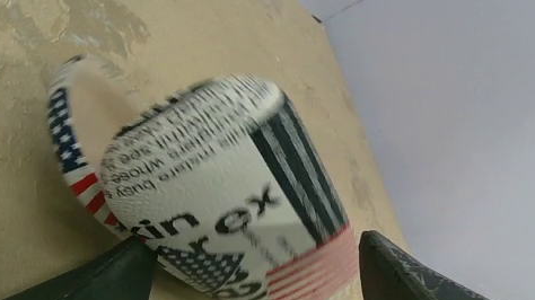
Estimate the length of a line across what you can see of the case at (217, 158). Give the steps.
Real span ~ 6.0 cm
Opposite edges: (152, 249), (272, 83)
Span in the image = sqrt((272 - 152)**2 + (249 - 83)**2) = 205 px
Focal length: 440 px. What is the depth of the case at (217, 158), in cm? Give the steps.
Distance = focal length * real span / span in the image = 440 * 6.0 / 205 = 12.9 cm
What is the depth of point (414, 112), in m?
0.726
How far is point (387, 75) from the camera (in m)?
0.748
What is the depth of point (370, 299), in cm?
13.0
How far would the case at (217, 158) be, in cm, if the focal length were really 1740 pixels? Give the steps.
Distance = focal length * real span / span in the image = 1740 * 6.0 / 205 = 50.9 cm
